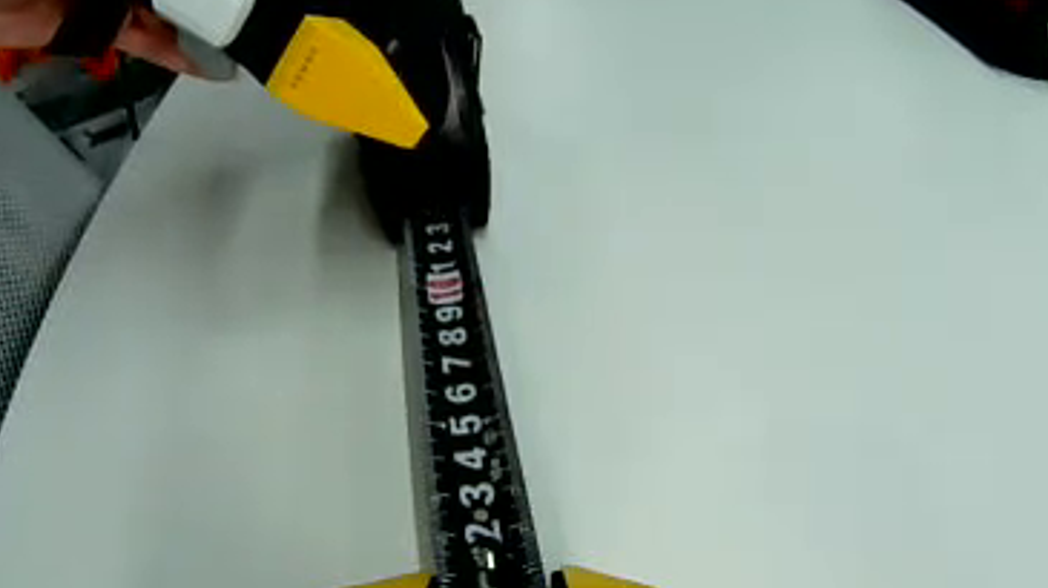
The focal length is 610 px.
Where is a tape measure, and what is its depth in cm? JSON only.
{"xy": [466, 457], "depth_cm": 13.4}
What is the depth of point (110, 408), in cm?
17.5
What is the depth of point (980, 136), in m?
0.247
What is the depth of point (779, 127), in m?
0.257
